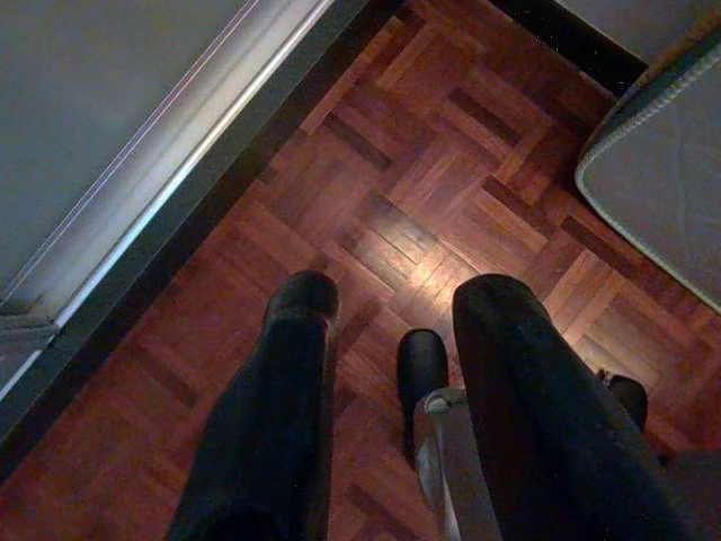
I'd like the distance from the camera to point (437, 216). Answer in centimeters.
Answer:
64.5 centimeters
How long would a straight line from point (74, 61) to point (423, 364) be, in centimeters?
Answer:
48.3 centimeters
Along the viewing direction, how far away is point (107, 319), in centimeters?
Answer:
55.2 centimeters
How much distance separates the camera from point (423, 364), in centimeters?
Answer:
59.6 centimeters
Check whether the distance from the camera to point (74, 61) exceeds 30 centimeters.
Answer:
yes
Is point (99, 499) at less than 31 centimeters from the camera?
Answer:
no
